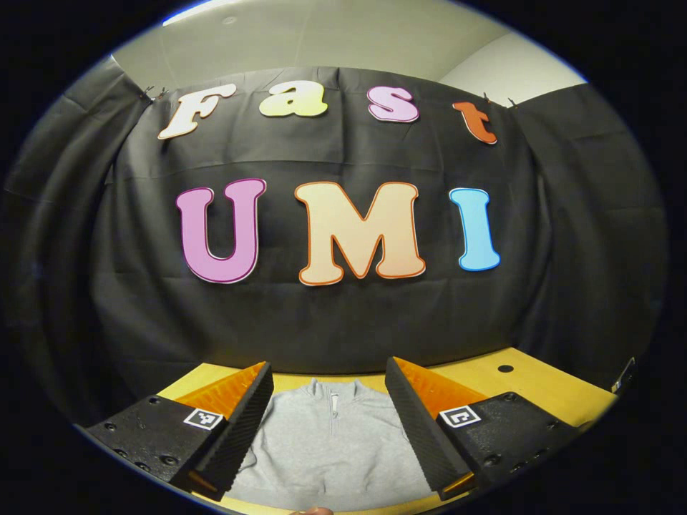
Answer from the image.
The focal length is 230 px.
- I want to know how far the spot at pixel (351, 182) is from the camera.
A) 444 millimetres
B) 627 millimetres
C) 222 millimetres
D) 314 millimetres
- B)
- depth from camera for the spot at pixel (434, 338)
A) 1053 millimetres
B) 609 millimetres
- B)
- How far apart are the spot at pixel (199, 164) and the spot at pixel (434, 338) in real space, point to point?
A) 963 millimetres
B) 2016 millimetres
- A)
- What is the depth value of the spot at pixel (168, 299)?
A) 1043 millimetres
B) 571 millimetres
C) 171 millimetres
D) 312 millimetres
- B)
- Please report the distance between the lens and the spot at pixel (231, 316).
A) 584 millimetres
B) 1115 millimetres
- A)
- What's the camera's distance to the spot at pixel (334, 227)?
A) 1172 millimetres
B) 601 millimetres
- B)
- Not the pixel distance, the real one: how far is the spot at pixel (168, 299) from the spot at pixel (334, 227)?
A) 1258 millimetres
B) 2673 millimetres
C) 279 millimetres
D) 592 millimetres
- D)
